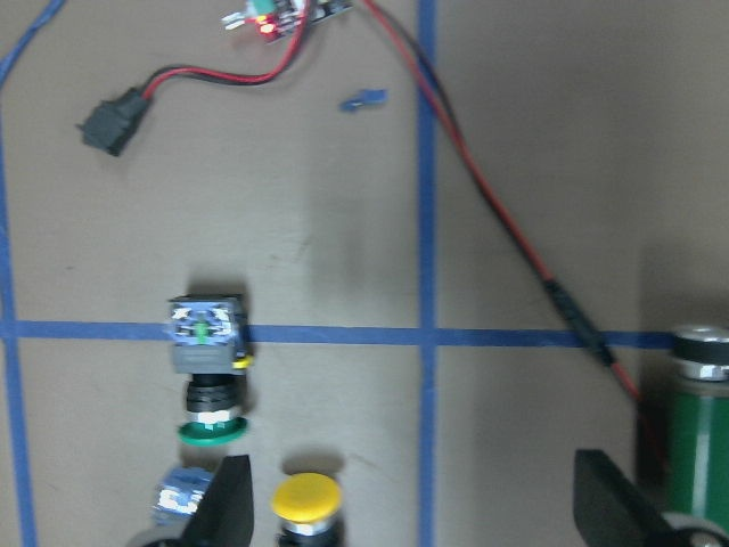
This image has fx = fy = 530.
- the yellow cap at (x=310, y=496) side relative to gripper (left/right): left
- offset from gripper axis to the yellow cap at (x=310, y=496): left by 45 millimetres and down by 80 millimetres
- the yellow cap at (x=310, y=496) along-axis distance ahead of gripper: 125 millimetres
